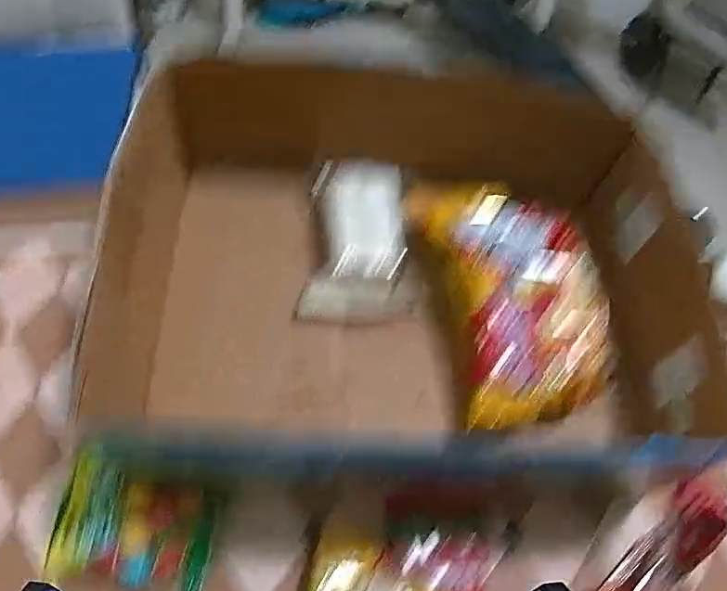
Depth comparison between point (202, 193) and point (657, 582): which is farther? Tell me briefly. Farther: point (202, 193)
Depth comparison between point (416, 23) and point (237, 314): which is farther? Tell me briefly. Farther: point (416, 23)
Depth comparison between point (567, 369) and point (219, 547): which is farther? Tell me briefly. Farther: point (567, 369)
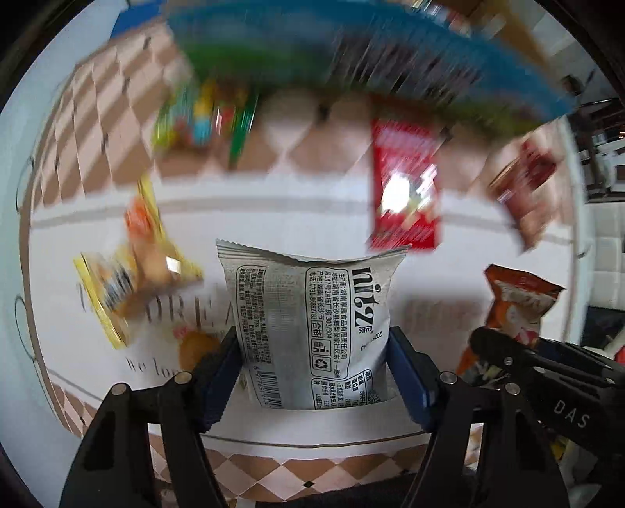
Depth comparison between point (385, 260) and point (336, 257): which is farther? Tell me briefly. Farther: point (336, 257)
Depth comparison between point (398, 105) and point (195, 425): which is farther? Tell me briefly. Farther: point (398, 105)
Depth comparison between point (139, 225) and point (241, 277): which is farther? Tell me briefly. Farther: point (139, 225)
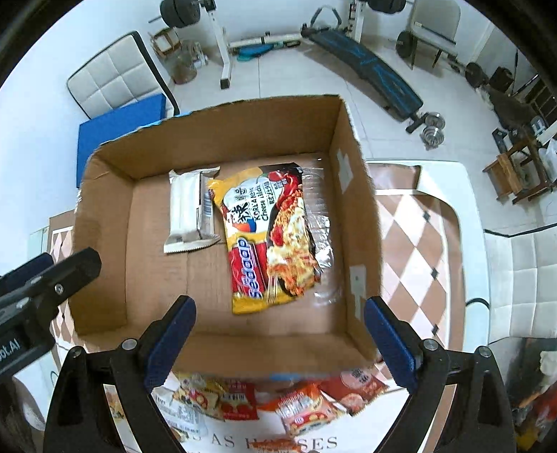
Depth comparison between point (178, 217) and point (362, 126): which is farther? Tell me briefly. Farther: point (362, 126)
Depth comparison between point (211, 86) and point (287, 404): which is farther? Tell me briefly. Farther: point (211, 86)
Depth comparison between point (353, 297) and point (294, 91): which is farther? Tell me briefly. Farther: point (294, 91)
